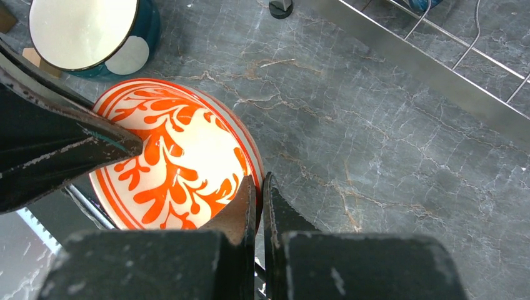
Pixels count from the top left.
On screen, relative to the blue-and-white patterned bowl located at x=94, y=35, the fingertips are lower.
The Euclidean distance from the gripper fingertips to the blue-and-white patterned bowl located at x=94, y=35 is 20.4 cm.
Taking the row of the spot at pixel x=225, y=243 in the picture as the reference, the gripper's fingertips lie above it.
